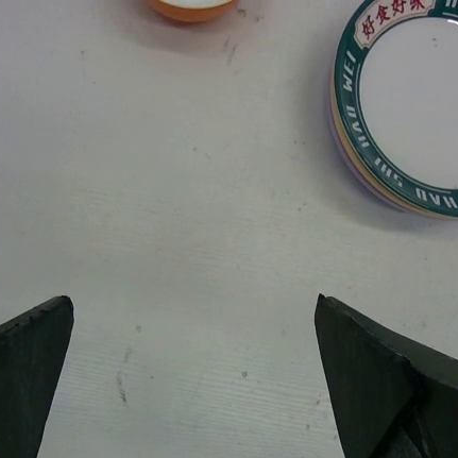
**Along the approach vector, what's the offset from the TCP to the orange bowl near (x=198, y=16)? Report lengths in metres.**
0.273m

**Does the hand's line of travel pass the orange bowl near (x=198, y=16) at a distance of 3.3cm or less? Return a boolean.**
true

